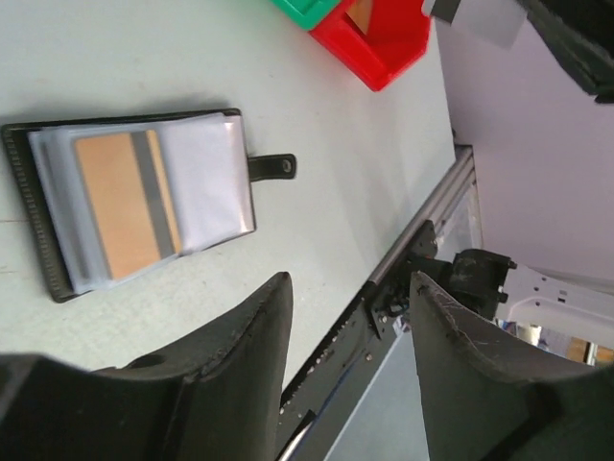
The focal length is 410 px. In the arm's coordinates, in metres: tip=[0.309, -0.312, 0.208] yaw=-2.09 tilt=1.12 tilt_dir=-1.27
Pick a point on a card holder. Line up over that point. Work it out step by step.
Card holder: at (45, 231)
Going straight down, the gripper lands at: (115, 235)
Offset right in the image ≈ -0.031 m
Offset up in the image ≈ 0.005 m
Image right, in the arm's axes = (cos(yaw), sin(yaw)) = (cos(-2.09), sin(-2.09)) = (-0.496, -0.868)
Image up, in the arm's axes = (-sin(yaw), cos(yaw)) = (0.868, -0.496)
Move = offset right × image right + offset up × image up = -0.031 × (-0.496, -0.868) + 0.005 × (0.868, -0.496) = (0.020, 0.024) m
Target = tip + move = (0.309, -0.312) + (0.020, 0.024) = (0.329, -0.288) m
Length of the move = √(0.020² + 0.024²) = 0.031 m
Already lined up (within 0.02 m)? 0.031 ≥ 0.02, so no
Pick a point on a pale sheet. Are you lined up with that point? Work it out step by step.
Pale sheet: at (204, 173)
Going straight down, the gripper lands at: (115, 235)
Offset right in the image ≈ 0.075 m
Offset up in the image ≈ 0.037 m
Image right, in the arm's axes = (cos(yaw), sin(yaw)) = (cos(-2.09), sin(-2.09)) = (-0.496, -0.868)
Image up, in the arm's axes = (-sin(yaw), cos(yaw)) = (0.868, -0.496)
Move = offset right × image right + offset up × image up = 0.075 × (-0.496, -0.868) + 0.037 × (0.868, -0.496) = (-0.005, -0.083) m
Target = tip + move = (0.309, -0.312) + (-0.005, -0.083) = (0.304, -0.395) m
Length of the move = √((-0.005)² + (-0.083)²) = 0.083 m
Lined up (within 0.02 m)? 0.083 ≥ 0.02, so no
